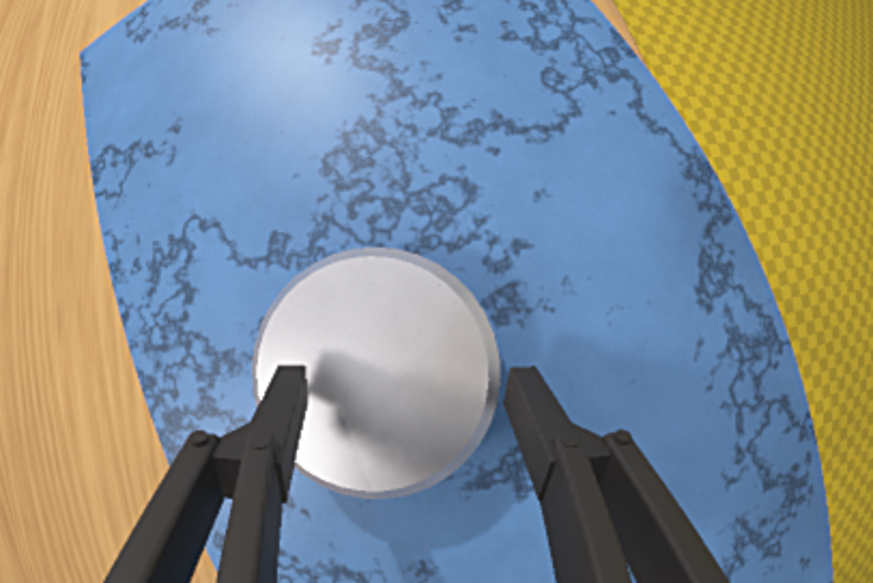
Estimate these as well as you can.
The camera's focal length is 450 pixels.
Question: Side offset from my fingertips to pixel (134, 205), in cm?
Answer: Something like 13.8 cm left.

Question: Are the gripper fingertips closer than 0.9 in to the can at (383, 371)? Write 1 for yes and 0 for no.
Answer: 1

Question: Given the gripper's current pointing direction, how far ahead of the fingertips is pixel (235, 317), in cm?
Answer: 5.9 cm from the fingertips.

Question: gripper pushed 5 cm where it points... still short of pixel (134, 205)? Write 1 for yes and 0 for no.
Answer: 1

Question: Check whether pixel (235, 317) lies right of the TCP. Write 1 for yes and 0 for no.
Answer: 0

